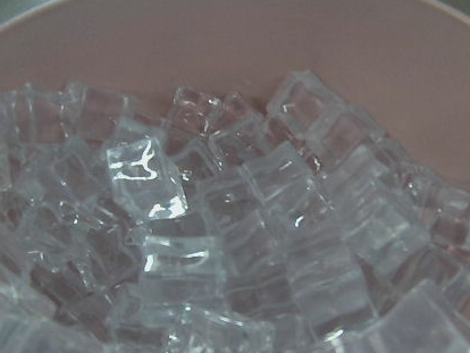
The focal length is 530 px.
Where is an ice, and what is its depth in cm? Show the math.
Position in the image: (144, 177)
Edge pixels: (135, 142), (154, 218)
Size in the image = √((154 − 135)² + (218 − 142)²) = 78 px
Actual size ≈ 2.9 cm
Distance from the camera = focal length × actual size ÷ size in the image = 530 × 2.9 ÷ 78 = 19.7 cm
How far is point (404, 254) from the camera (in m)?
0.172
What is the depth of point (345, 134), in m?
0.223
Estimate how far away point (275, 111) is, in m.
0.239
